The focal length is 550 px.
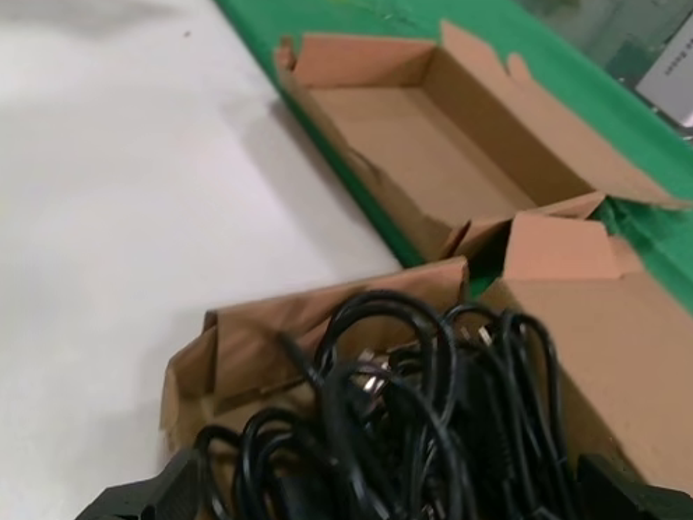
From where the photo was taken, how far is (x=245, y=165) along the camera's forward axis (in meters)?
0.428

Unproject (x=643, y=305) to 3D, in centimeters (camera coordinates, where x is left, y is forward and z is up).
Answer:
(-24.5, 45.0, -3.7)

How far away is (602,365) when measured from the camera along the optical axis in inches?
13.85

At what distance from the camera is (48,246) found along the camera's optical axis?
325 millimetres

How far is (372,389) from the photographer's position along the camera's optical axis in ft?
0.930

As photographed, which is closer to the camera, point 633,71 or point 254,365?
point 254,365

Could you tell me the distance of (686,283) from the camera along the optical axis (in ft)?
1.674

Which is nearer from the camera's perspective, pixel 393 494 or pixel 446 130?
pixel 393 494

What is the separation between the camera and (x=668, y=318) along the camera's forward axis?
1.491 feet

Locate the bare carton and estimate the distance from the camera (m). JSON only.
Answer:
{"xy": [442, 151], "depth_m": 0.525}

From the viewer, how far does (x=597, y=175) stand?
528 mm

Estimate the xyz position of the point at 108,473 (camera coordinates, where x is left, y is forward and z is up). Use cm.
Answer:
(11.1, 25.6, -9.9)

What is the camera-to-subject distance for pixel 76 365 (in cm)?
28.4

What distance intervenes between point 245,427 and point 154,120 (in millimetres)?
275

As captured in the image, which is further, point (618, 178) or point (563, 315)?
point (618, 178)

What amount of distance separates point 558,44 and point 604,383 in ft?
2.324

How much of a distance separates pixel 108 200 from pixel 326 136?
17.4 centimetres

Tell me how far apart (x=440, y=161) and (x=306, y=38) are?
164 millimetres
